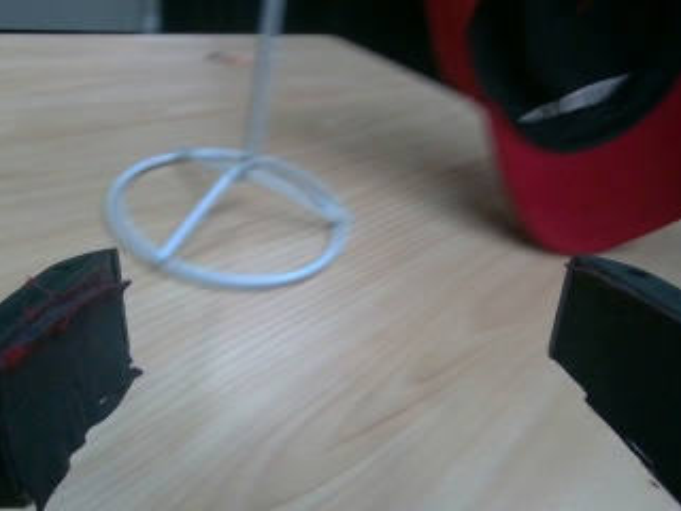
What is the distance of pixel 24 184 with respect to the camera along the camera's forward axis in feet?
0.791

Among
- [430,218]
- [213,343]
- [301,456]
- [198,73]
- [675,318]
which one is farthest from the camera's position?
[198,73]

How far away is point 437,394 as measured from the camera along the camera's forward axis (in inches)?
8.18

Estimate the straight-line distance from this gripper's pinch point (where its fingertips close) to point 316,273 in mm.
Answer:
137

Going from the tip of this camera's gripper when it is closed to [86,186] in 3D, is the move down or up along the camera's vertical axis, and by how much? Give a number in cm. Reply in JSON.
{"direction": "up", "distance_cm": 4.8}

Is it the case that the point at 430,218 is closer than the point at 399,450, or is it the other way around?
the point at 399,450

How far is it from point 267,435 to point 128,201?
16.1 centimetres

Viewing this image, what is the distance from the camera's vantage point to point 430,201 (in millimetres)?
355

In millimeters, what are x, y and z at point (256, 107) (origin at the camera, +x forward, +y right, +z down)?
(228, -42, -74)

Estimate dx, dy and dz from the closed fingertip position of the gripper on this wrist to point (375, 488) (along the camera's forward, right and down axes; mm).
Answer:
(51, 14, 75)

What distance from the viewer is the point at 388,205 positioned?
0.333 metres

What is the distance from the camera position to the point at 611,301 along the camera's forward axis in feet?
0.268

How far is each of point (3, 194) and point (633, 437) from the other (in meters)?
0.280

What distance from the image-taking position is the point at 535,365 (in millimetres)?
242

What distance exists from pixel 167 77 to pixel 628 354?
43.9cm

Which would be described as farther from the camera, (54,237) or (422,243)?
(422,243)

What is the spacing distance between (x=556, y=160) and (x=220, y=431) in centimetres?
27.8

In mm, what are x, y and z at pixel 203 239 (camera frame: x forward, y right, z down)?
(246, -75, -9)

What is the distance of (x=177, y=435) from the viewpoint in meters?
0.158

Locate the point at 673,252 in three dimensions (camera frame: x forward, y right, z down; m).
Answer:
(0.400, 0.269, -0.003)

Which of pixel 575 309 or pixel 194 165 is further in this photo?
pixel 194 165

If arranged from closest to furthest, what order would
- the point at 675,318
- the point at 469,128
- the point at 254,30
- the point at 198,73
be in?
1. the point at 675,318
2. the point at 198,73
3. the point at 469,128
4. the point at 254,30

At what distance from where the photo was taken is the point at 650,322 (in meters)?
0.075

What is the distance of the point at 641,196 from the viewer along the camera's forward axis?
343 millimetres

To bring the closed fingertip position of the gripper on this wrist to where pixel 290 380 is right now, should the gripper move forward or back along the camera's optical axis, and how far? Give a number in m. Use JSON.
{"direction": "forward", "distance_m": 0.077}

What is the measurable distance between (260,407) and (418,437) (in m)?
0.064

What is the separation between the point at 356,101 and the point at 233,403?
39.6cm
